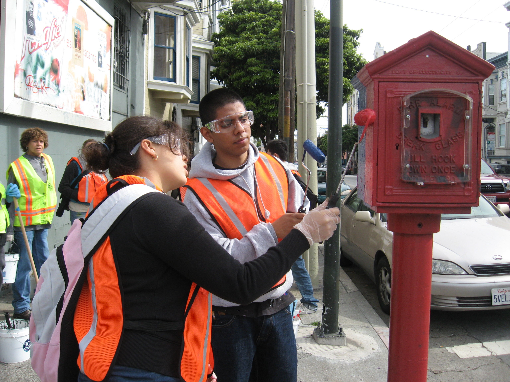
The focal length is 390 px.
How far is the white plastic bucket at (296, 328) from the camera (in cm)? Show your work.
Opposite edges: (293, 319), (296, 337)
Physical size ≈ 13.4 cm
Size in pixels = sqrt((296 - 293)^2 + (337 - 319)^2) = 18 px
Distance from the camera = focal length * physical size / size in pixels = 390 * 13.4 / 18 = 290.3 cm
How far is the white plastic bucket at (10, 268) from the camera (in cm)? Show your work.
Opposite edges: (12, 254), (7, 283)
Physical size ≈ 28.2 cm
Size in pixels = sqrt((12 - 7)^2 + (283 - 254)^2) = 29 px
Distance from the camera = focal length * physical size / size in pixels = 390 * 28.2 / 29 = 379.2 cm
